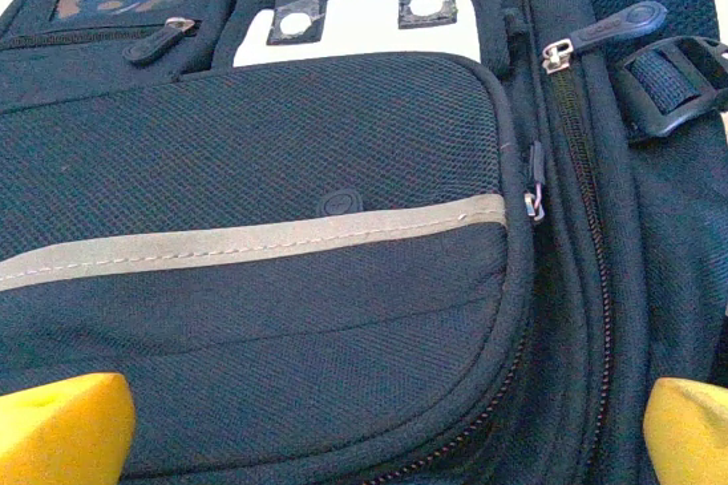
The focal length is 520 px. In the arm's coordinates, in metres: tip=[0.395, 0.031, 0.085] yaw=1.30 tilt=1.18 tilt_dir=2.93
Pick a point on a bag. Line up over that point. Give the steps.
Bag: at (389, 261)
Where the gripper would land: (401, 432)
Error right in the picture ≈ -0.002 m
Error up in the picture ≈ 0.042 m
Picture right, in the arm's axes = (cos(yaw), sin(yaw)) = (cos(1.30), sin(1.30)) = (0.267, 0.964)
Picture up, in the arm's axes = (-sin(yaw), cos(yaw)) = (-0.964, 0.267)
Move = error right * picture right + error up * picture up = -0.002 * (0.267, 0.964) + 0.042 * (-0.964, 0.267) = (-0.041, 0.009) m
Target = tip + move = (0.395, 0.031) + (-0.041, 0.009) = (0.354, 0.040) m
Length of the move = sqrt((-0.041)^2 + 0.009^2) = 0.042 m
Lined up before moving (within 0.02 m)? 0.042 >= 0.02, so no
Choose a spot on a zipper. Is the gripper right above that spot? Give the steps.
Zipper: at (156, 39)
Where the gripper would land: (401, 432)
Error right in the picture ≈ -0.111 m
Error up in the picture ≈ 0.180 m
Picture right, in the arm's axes = (cos(yaw), sin(yaw)) = (cos(1.30), sin(1.30)) = (0.267, 0.964)
Picture up, in the arm's axes = (-sin(yaw), cos(yaw)) = (-0.964, 0.267)
Move = error right * picture right + error up * picture up = -0.111 * (0.267, 0.964) + 0.180 * (-0.964, 0.267) = (-0.203, -0.059) m
Target = tip + move = (0.395, 0.031) + (-0.203, -0.059) = (0.192, -0.028) m
Length of the move = sqrt((-0.203)^2 + (-0.059)^2) = 0.211 m
Lined up (within 0.02 m)? 0.211 >= 0.02, so no
